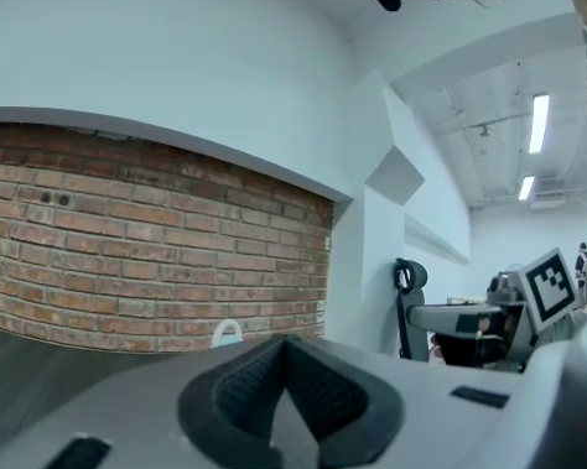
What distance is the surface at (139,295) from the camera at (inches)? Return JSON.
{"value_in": 17.4}
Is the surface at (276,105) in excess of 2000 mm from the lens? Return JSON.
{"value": false}
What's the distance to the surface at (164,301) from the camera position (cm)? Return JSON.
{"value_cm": 48.2}
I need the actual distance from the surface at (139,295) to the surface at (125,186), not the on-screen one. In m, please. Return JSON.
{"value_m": 0.335}
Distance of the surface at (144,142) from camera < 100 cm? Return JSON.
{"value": true}
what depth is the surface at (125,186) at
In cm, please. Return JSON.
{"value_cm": 44.3}
